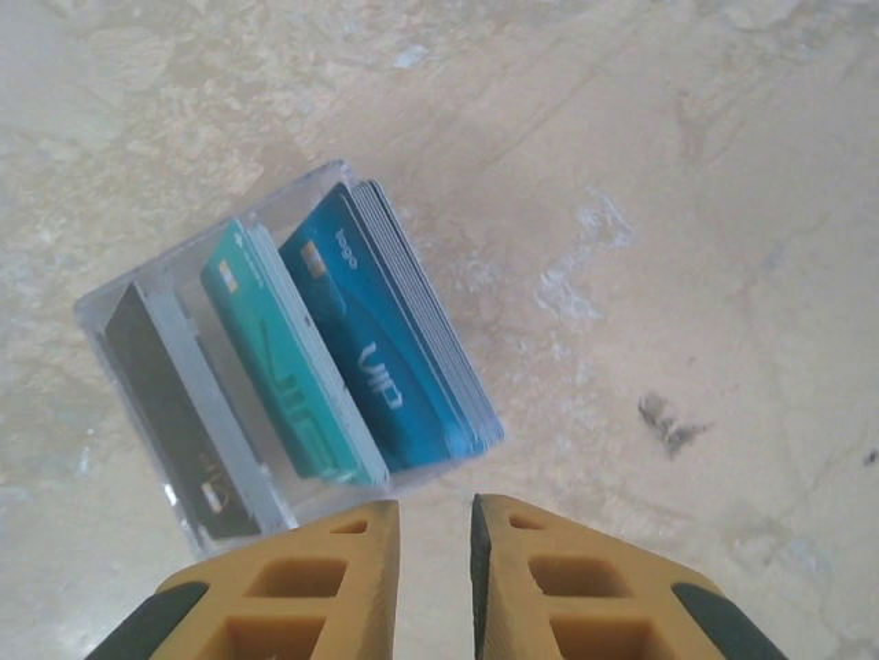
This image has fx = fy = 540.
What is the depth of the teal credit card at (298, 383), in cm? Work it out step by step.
True size ~ 8.8 cm
Edge pixels: (224, 235), (348, 482)
Size in pixels = sqrt((348 - 224)**2 + (482 - 235)**2) = 276 px
Depth = focal length * true size / size in pixels = 540 * 8.8 / 276 = 17.2 cm
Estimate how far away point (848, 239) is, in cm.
25.2
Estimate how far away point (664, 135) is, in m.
0.247
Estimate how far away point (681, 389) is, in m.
0.240
